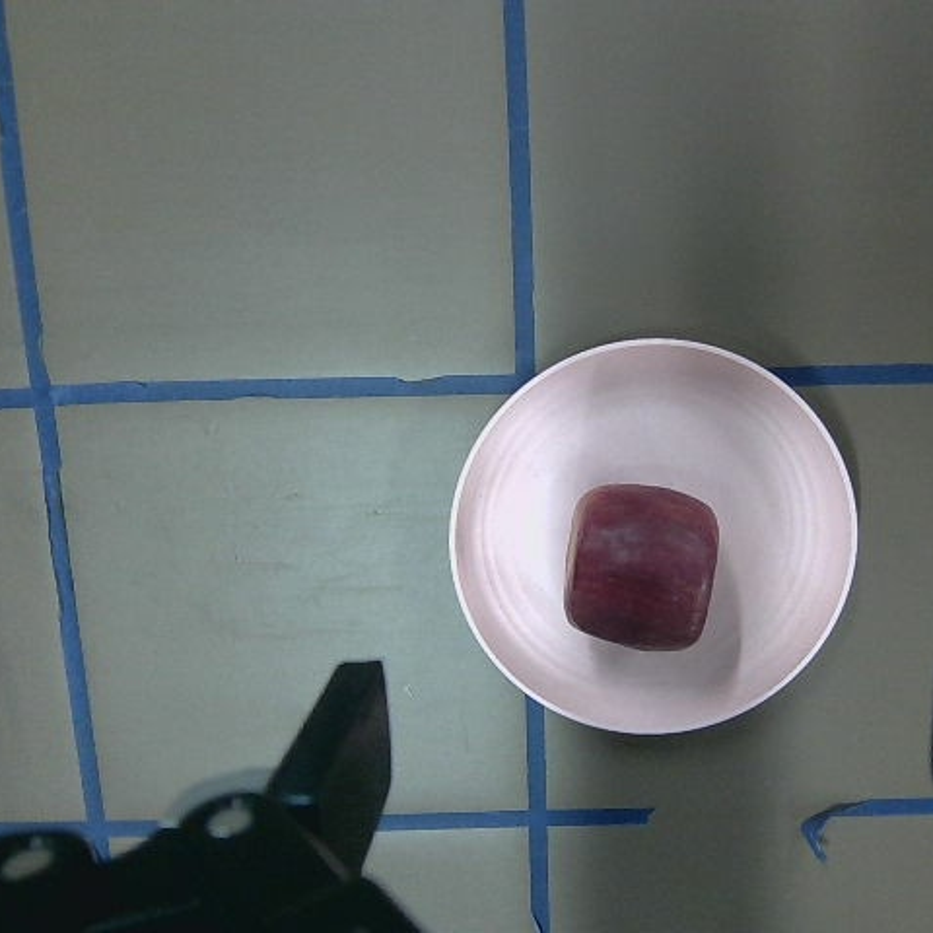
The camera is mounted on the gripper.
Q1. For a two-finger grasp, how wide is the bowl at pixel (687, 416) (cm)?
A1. 19.4cm

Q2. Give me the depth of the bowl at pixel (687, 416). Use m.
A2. 0.445m

